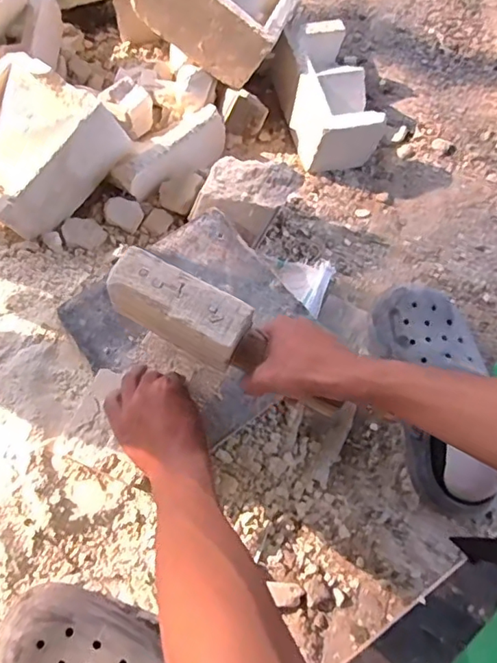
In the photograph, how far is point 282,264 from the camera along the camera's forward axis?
74.5 centimetres

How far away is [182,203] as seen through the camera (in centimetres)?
73.5

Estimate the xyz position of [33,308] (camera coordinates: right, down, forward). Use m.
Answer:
(-0.264, -0.029, 0.638)

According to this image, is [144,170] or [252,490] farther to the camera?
[144,170]

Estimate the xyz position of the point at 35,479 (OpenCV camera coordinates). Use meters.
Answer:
(-0.217, 0.150, 0.542)

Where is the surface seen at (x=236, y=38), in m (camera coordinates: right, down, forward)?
(-0.018, -0.411, 0.729)

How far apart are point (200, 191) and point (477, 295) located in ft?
1.304

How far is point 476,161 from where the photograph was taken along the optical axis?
0.828 meters

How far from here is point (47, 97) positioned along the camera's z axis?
68.9 cm

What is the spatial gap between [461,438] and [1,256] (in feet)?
1.909

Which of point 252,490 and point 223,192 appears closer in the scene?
point 252,490

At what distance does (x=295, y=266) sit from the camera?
0.742 m

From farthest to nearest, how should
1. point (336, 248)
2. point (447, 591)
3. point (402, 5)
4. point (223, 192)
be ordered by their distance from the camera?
point (402, 5)
point (336, 248)
point (223, 192)
point (447, 591)

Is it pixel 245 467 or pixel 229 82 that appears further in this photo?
pixel 229 82

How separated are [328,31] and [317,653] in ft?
2.647

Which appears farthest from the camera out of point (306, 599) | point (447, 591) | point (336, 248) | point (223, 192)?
point (336, 248)

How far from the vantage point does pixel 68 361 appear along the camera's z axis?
618mm

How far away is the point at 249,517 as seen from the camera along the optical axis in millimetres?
613

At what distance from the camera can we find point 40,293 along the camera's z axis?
2.133ft

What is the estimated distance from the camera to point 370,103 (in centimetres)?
86.9

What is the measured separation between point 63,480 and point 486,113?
80.8 centimetres

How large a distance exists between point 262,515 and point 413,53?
781 mm

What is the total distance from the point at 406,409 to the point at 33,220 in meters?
0.507
